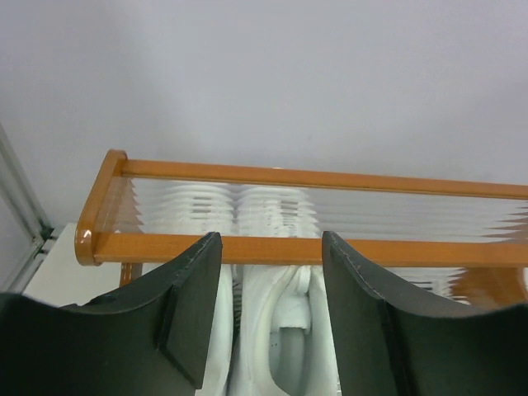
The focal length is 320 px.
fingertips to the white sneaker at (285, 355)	15 centimetres
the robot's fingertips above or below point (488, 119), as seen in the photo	below
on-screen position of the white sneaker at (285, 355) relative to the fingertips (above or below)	below
